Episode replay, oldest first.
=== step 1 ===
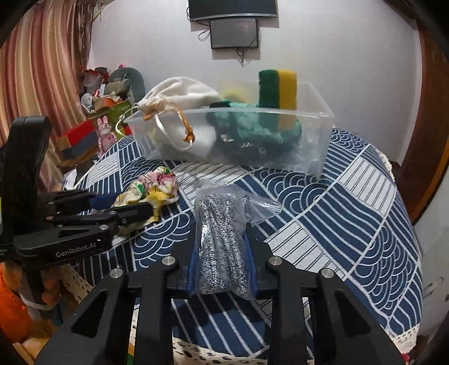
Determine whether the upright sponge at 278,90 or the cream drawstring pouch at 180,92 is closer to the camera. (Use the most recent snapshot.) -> the upright sponge
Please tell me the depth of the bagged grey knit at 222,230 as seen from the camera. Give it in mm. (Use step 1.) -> 108 mm
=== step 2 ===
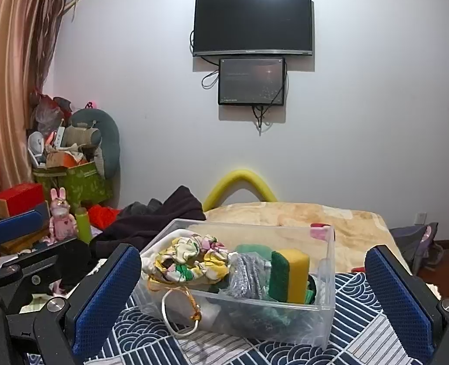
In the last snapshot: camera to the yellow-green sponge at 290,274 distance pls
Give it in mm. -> 251 mm
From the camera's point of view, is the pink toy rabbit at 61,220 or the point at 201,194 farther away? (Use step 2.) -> the point at 201,194
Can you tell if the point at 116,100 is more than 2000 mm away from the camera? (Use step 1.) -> no
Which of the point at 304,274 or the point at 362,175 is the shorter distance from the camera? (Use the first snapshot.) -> the point at 304,274
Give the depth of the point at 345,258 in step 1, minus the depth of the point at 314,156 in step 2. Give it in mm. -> -1471 mm
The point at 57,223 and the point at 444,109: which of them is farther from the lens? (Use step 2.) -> the point at 444,109
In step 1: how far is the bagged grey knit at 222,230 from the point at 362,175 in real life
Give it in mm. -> 183 mm
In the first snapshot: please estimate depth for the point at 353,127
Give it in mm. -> 1277 mm
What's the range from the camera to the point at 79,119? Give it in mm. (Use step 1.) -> 1222 mm
